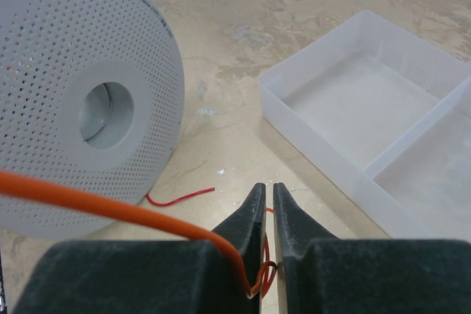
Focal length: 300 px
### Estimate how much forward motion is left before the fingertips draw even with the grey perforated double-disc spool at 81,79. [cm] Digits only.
8.5

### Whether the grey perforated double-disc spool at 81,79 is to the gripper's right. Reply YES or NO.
NO

